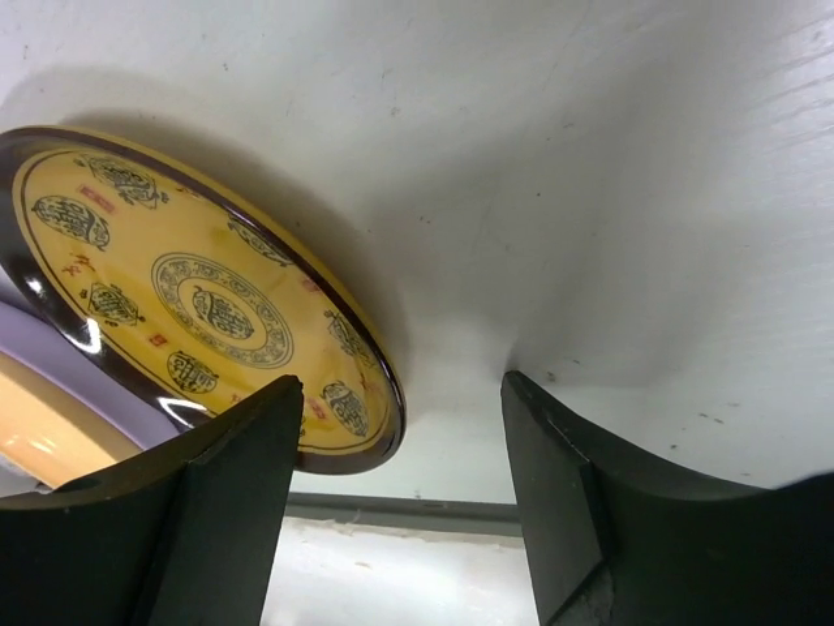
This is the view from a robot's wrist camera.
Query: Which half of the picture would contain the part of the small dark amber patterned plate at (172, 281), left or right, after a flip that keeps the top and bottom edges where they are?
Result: Right.
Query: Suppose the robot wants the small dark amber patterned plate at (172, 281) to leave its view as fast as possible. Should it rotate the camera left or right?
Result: Right.
